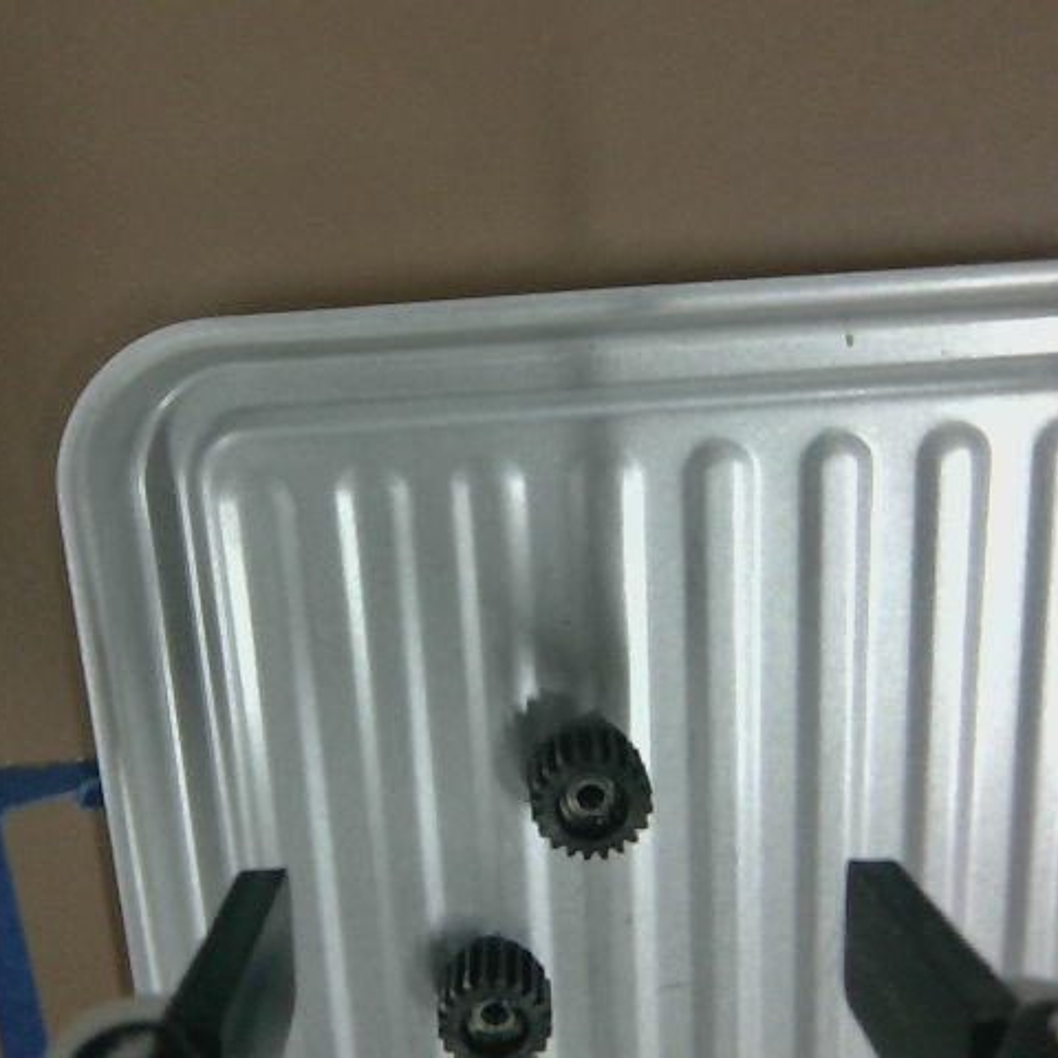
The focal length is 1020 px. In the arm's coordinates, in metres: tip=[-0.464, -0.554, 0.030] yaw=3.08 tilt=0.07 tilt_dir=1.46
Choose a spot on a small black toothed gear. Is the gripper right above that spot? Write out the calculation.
Small black toothed gear: pixel (494, 990)
Where the gripper would land: (557, 848)
Error right in the picture ≈ -0.011 m
Error up in the picture ≈ -0.029 m
Picture right, in the arm's axes = (cos(yaw), sin(yaw)) = (cos(3.08), sin(3.08)) = (-0.998, 0.062)
Picture up, in the arm's axes = (-sin(yaw), cos(yaw)) = (-0.062, -0.998)
Move = error right × picture right + error up × picture up = -0.011 × (-0.998, 0.062) + (-0.029) × (-0.062, -0.998) = (0.013, 0.028) m
New position = tip + move = (-0.464, -0.554) + (0.013, 0.028) = (-0.451, -0.526) m
Length of the move = √(0.013² + 0.028²) = 0.031 m
Lined up (within 0.02 m)? 0.031 ≥ 0.02, so no
